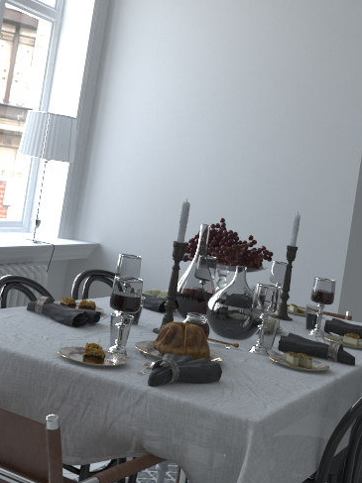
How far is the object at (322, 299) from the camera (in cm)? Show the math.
Edges: (326, 277), (317, 339)
Physical span ≈ 23.4 cm
Apparent span = sqrt((326 - 317)^2 + (339 - 277)^2) = 63 px
Focal length ≈ 880 px
Distance = focal length * physical span / apparent span = 880 * 23.4 / 63 = 326.9 cm
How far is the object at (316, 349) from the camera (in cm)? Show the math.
Edges: (278, 342), (354, 357)
Physical span ≈ 25.6 cm
Apparent span = sqrt((354 - 278)^2 + (357 - 342)^2) = 77 px
Distance = focal length * physical span / apparent span = 880 * 25.6 / 77 = 292.6 cm
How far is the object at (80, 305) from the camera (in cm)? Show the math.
Edges: (58, 304), (100, 309)
Physical span ≈ 14.7 cm
Apparent span = sqrt((100 - 58)^2 + (309 - 304)^2) = 42 px
Distance = focal length * physical span / apparent span = 880 * 14.7 / 42 = 308.0 cm
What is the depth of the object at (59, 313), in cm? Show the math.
Edges: (28, 303), (97, 322)
Physical span ≈ 22.9 cm
Apparent span = sqrt((97 - 28)^2 + (322 - 303)^2) = 72 px
Distance = focal length * physical span / apparent span = 880 * 22.9 / 72 = 279.9 cm
